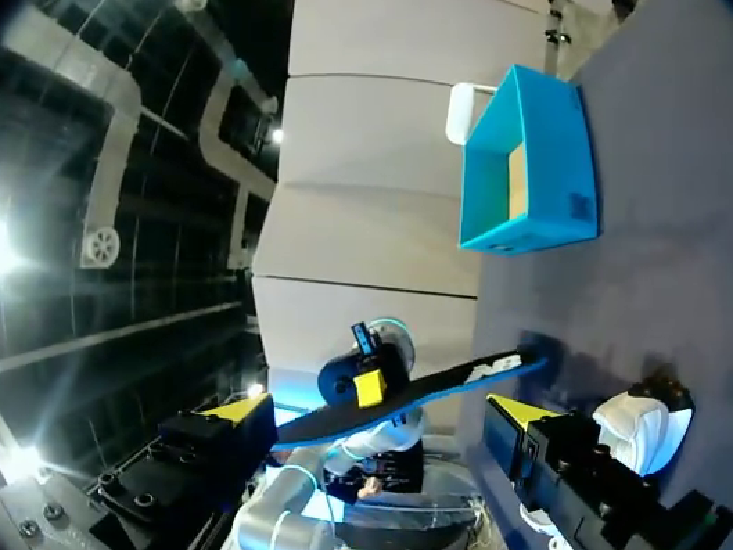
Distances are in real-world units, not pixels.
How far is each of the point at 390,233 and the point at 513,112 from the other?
4.321 ft

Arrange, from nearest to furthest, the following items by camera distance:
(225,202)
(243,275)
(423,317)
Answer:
(423,317) → (225,202) → (243,275)

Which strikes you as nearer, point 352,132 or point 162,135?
point 352,132

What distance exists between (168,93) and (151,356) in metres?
3.90

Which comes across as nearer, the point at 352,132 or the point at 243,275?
the point at 352,132

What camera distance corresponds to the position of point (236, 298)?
5.80 m

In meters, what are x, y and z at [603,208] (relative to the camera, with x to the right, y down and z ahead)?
(0.363, -0.111, 0.333)

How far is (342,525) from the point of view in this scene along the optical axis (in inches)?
77.84

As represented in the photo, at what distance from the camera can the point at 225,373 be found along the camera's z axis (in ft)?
17.39

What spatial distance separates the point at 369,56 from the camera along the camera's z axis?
1554 millimetres

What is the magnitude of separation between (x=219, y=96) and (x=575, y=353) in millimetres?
5227

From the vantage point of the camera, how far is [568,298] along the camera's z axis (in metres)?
0.42

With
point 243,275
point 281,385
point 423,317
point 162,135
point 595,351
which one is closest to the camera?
point 595,351

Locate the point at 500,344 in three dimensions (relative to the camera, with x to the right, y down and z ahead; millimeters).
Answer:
(354, 180, 697)

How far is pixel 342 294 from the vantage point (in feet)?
5.67

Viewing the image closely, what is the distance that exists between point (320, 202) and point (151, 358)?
3.78 metres

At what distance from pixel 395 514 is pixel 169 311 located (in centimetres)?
430.4

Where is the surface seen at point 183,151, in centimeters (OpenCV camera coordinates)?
(-289.3, -198.4, 365.5)

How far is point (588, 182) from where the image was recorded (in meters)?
0.35

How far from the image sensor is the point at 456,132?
1676mm

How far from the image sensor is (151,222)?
11.032 feet

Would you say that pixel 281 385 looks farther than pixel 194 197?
No

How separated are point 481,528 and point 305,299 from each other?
2418mm
